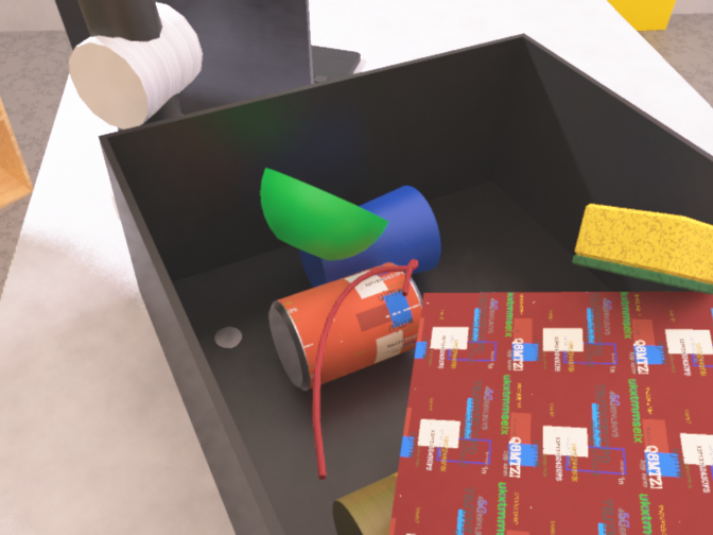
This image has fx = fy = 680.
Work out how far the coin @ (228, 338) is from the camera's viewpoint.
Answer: It's 587 mm away.
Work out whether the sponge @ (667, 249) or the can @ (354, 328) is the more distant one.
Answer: Farther: the can
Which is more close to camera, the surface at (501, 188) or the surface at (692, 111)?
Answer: The surface at (501, 188) is nearer the lens.
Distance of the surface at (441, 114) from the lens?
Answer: Roughly 662 mm.
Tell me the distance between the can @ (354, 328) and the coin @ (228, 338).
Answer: They're about 129 mm apart.
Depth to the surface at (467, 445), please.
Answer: Depth: 387 mm.
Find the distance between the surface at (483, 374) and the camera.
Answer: 417 mm.
